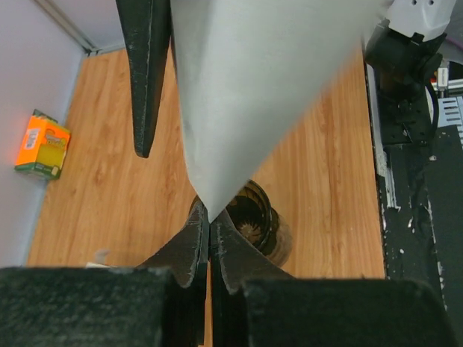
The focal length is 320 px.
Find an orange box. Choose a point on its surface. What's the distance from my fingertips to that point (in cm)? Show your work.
Where the fingertips would meet: pixel (209, 208), depth ≈ 14.9 cm
Orange box: pixel (47, 136), depth ≈ 73.9 cm
Forward = object depth − fingertip depth = 73.9 − 14.9 = 59.0 cm
Right of the fingertips ≈ -37.9 cm
Down from the fingertips ≈ -9.8 cm
Straight-line distance = √(forward² + right² + down²) = √(59.0² + (-37.9)² + (-9.8)²) = 70.8 cm
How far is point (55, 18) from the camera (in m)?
0.840
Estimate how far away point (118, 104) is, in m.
0.784
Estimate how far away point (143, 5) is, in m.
0.110
